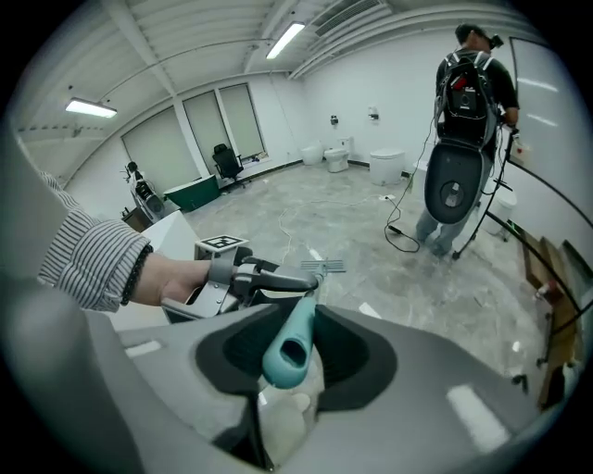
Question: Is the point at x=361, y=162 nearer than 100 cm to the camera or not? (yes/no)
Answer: no

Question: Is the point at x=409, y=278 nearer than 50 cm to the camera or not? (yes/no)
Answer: no

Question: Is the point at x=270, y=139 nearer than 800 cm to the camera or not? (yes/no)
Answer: yes

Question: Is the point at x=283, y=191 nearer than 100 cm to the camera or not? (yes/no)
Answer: no

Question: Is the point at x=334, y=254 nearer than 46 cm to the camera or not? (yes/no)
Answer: no

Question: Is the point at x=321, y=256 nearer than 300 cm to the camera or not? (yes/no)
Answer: yes

